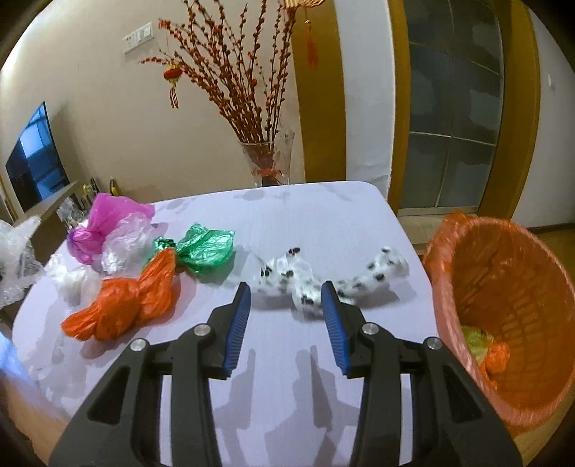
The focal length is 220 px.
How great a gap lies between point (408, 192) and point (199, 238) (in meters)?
1.328

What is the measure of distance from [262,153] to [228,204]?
8.36 inches

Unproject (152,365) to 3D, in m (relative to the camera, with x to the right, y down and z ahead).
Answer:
(-0.050, 0.049, 0.060)

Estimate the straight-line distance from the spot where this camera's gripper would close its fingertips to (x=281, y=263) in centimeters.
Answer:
5.6

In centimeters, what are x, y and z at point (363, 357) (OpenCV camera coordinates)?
(2.8, 4.4, 6.6)

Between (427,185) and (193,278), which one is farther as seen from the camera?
(427,185)

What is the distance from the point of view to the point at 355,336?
0.076 m

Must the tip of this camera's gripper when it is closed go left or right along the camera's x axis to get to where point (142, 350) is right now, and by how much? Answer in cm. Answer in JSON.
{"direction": "left", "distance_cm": 5.3}

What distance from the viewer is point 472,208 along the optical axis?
3.971 ft

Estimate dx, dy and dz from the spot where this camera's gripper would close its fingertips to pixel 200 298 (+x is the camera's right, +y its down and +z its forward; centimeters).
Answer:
(-8.5, 2.6, 7.0)

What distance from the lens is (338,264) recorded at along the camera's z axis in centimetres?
21.6

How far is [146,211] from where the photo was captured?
0.274m

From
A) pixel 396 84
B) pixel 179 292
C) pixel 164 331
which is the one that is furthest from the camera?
pixel 396 84

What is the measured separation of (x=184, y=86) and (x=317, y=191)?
2.384 ft

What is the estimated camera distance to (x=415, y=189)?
1187 millimetres

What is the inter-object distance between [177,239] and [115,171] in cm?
100.5

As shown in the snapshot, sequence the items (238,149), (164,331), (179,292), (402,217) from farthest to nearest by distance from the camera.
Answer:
(402,217), (238,149), (179,292), (164,331)

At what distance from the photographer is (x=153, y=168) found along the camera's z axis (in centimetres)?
86.4

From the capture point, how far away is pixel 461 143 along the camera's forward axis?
932mm

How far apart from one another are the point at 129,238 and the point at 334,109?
727 mm

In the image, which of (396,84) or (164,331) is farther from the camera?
(396,84)

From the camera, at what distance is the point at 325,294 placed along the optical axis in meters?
0.114

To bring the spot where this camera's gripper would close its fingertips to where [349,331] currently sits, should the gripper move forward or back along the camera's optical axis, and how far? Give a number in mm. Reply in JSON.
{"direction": "back", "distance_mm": 51}

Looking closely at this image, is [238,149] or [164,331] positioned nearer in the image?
[164,331]

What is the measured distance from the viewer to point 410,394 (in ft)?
0.353

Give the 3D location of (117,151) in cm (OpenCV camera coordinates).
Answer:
(-82.5, -40.8, 79.1)

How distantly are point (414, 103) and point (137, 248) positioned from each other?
4.143 ft
